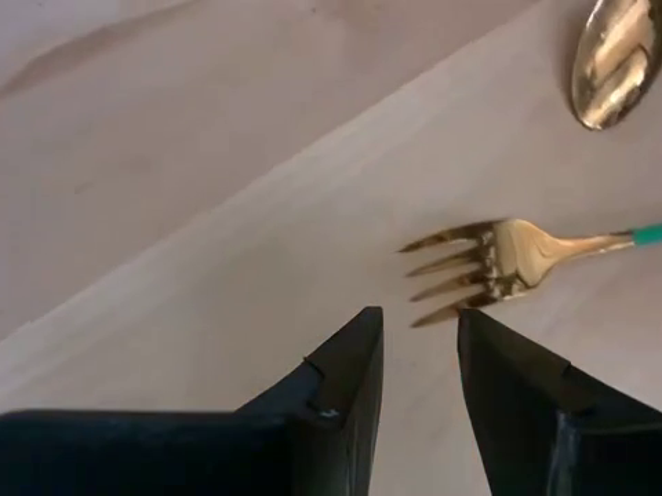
- What depth does the camera see the surface at 614,131 at?
A. 16.1cm
B. 22.7cm
C. 11.4cm
- A. 16.1cm
- From the camera's point of view, is the surface at 28,312 or the surface at 628,403 farther away?
A. the surface at 28,312
B. the surface at 628,403
- A. the surface at 28,312
- farther from camera: the surface at 415,357 or the surface at 617,396?
A. the surface at 415,357
B. the surface at 617,396
- A. the surface at 415,357
